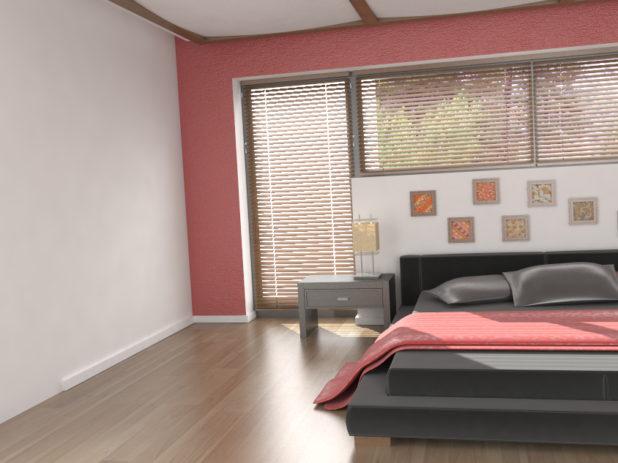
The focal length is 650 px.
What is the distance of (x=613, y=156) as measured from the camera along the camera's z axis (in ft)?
16.4

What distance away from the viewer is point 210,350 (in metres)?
4.73

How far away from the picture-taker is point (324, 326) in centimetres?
532

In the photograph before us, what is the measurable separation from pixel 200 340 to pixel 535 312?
8.38ft

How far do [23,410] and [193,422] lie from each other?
1.04m

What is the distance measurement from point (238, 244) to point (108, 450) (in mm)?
2794

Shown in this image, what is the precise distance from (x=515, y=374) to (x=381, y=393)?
1.96ft

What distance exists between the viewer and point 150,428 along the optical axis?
3.23 m

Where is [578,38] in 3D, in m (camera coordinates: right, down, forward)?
(2.03, -1.45, 4.83)

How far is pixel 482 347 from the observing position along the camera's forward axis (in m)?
3.14

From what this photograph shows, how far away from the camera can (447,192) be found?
5063 millimetres

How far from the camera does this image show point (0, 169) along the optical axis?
3483 millimetres

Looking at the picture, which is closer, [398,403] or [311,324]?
[398,403]

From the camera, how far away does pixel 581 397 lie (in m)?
2.76

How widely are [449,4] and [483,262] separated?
1880 mm

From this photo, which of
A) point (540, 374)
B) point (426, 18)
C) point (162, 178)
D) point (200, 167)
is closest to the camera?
point (540, 374)

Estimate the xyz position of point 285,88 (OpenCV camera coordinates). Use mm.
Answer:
(-206, -1242, 5610)

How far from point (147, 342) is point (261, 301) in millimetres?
1203

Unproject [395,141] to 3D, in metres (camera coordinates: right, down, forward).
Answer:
(0.73, -0.76, 5.47)

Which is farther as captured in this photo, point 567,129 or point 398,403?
point 567,129

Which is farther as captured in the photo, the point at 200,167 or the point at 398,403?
the point at 200,167

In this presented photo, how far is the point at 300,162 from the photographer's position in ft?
18.4

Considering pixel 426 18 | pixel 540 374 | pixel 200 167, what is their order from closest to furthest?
pixel 540 374
pixel 426 18
pixel 200 167
